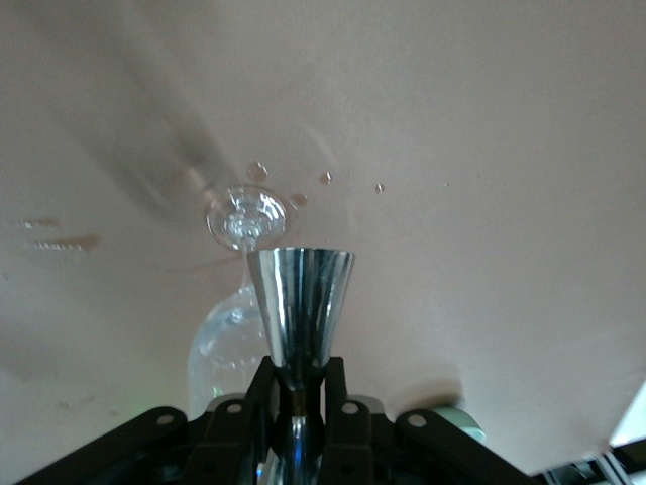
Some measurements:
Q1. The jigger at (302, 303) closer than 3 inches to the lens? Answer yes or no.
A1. no

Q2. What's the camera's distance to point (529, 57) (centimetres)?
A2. 28.6 centimetres

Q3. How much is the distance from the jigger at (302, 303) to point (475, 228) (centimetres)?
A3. 31.7 centimetres

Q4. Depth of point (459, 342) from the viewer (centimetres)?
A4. 55.4 centimetres

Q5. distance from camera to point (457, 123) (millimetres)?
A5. 314 millimetres

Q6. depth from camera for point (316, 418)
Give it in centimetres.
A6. 13.8 centimetres

